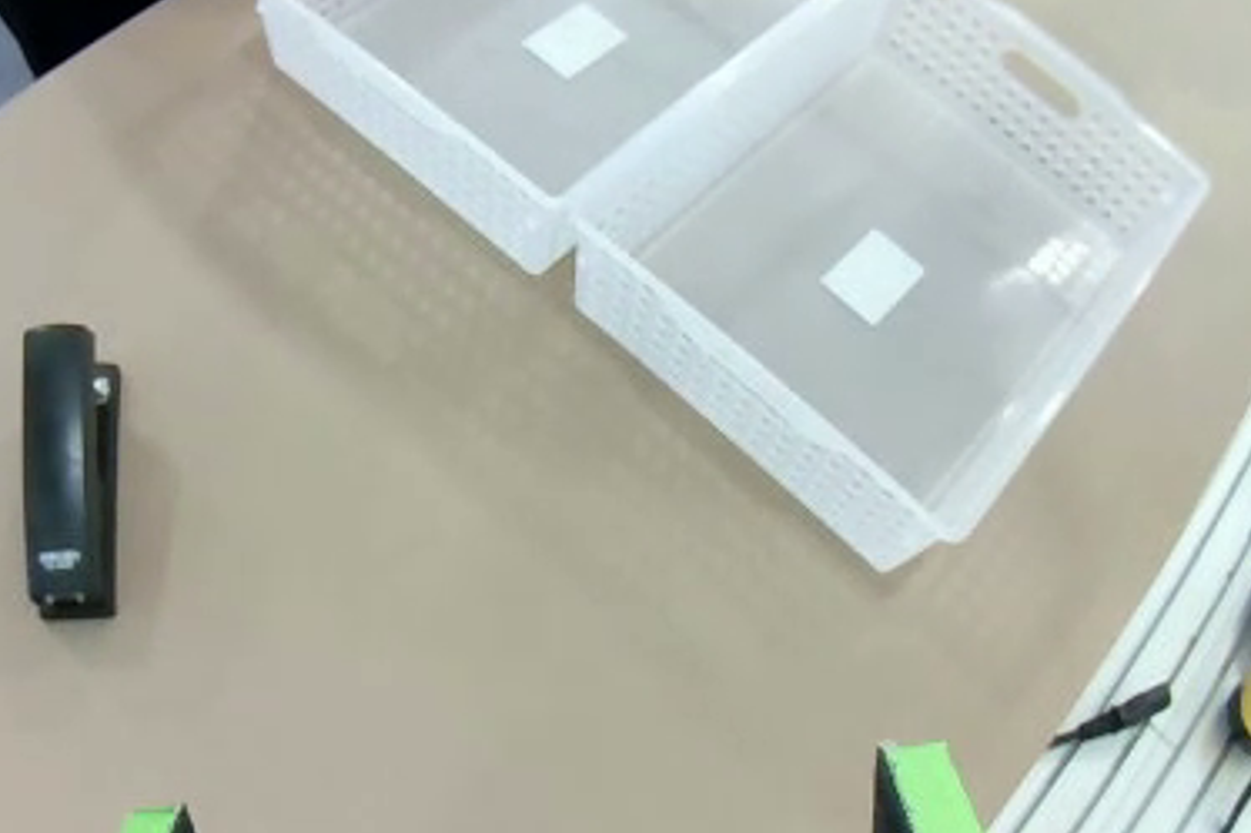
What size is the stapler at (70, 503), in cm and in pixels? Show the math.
True size: about 12.0 cm
Edge pixels: (70, 326), (70, 617)
Size in pixels = 617 - 326 = 291 px
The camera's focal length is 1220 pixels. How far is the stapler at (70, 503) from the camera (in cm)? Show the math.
Distance = focal length * true size / size in pixels = 1220 * 12.0 / 291 = 50.3 cm
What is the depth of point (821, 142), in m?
0.621
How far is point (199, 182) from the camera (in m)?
0.589
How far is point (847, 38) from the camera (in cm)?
61.6
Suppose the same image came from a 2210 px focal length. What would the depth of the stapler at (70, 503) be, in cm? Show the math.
Distance = focal length * true size / size in pixels = 2210 * 12.0 / 291 = 91.1 cm
